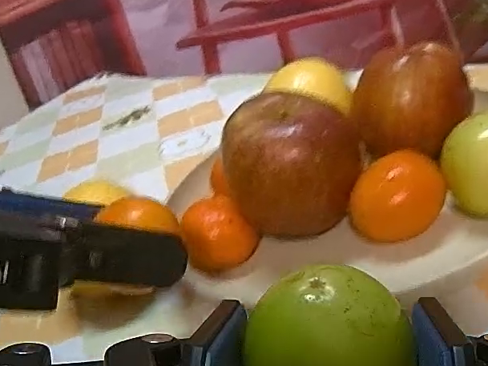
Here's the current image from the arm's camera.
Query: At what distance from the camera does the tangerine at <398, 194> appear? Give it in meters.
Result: 0.249 m
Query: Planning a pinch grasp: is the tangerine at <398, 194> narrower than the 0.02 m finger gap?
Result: No
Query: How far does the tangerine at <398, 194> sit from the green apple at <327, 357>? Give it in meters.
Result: 0.134 m
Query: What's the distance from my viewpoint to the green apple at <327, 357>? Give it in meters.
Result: 0.121 m
